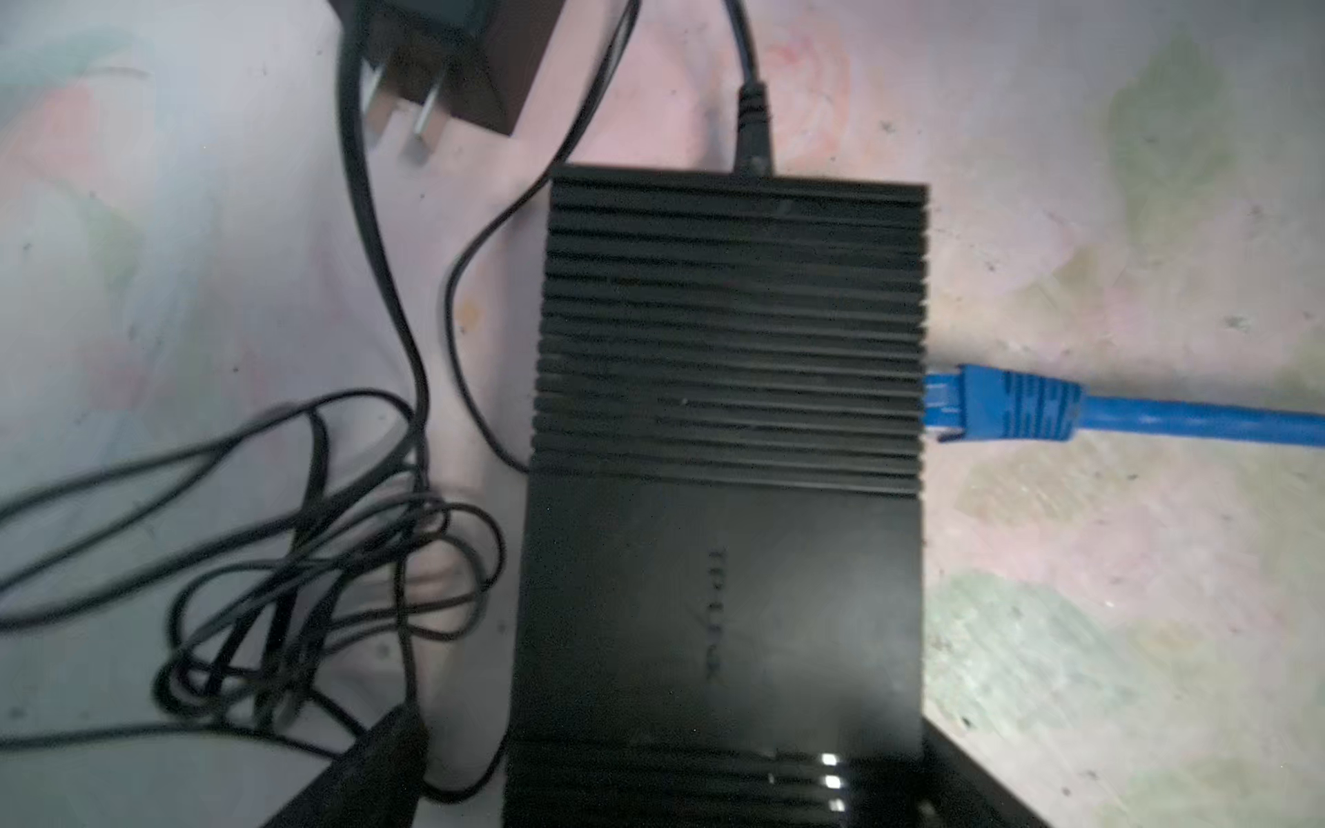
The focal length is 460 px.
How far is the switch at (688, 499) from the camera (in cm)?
7.5
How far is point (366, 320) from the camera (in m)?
0.109
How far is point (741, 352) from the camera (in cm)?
7.7
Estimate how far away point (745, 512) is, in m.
0.076
